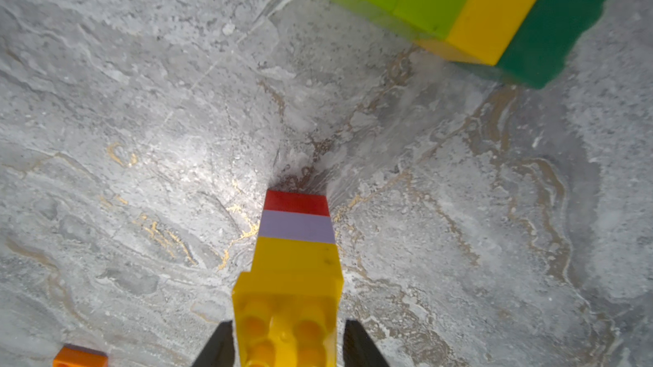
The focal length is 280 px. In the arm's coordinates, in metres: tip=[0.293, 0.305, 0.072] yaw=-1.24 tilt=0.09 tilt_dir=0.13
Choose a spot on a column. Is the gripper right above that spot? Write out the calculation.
Column: at (296, 246)
Spot straight below the gripper: (293, 338)
Gap right in the image ≈ 0.001 m
Gap up in the image ≈ 0.022 m
Image right, in the arm's axes = (cos(yaw), sin(yaw)) = (cos(-1.24), sin(-1.24)) = (0.325, -0.946)
Image up, in the arm's axes = (-sin(yaw), cos(yaw)) = (0.946, 0.325)
Move = gap right * image right + gap up * image up = 0.001 * (0.325, -0.946) + 0.022 * (0.946, 0.325) = (0.021, 0.006) m
New position = tip + move = (0.293, 0.305) + (0.021, 0.006) = (0.314, 0.311) m
Length of the move = sqrt(0.021^2 + 0.006^2) = 0.022 m
Lined up (within 0.02 m)? 0.022 >= 0.02, so no
